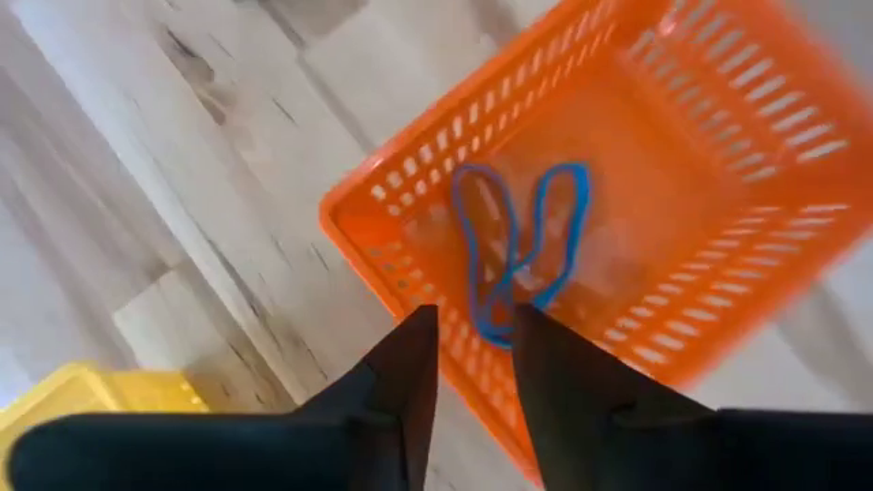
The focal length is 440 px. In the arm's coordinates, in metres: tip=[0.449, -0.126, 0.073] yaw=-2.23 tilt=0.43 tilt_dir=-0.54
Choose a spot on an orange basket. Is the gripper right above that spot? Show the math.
Orange basket: pixel (655, 206)
Spot straight below the gripper: (475, 309)
Error right in the image ~ 0.075 m
Error up in the image ~ 0.043 m
Image right, in the arm's axes = (cos(yaw), sin(yaw)) = (cos(-2.23), sin(-2.23)) = (-0.612, -0.790)
Image up, in the arm's axes = (-sin(yaw), cos(yaw)) = (0.790, -0.612)
Move = error right * image right + error up * image up = 0.075 * (-0.612, -0.790) + 0.043 * (0.790, -0.612) = (-0.012, -0.086) m
Target = tip + move = (0.449, -0.126) + (-0.012, -0.086) = (0.437, -0.212) m
Distance to move = sqrt((-0.012)**2 + (-0.086)**2) = 0.087 m
Lined up (within 0.02 m)? 0.087 >= 0.02, so no
